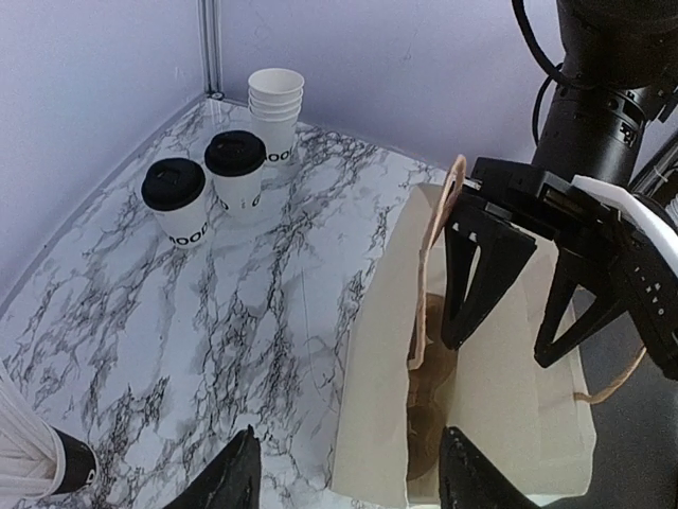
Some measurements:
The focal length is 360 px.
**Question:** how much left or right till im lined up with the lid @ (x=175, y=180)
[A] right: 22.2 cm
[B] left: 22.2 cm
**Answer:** [B]

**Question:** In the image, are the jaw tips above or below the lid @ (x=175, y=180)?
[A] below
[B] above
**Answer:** [A]

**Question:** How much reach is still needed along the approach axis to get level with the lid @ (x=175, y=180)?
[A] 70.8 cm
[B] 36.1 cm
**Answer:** [B]

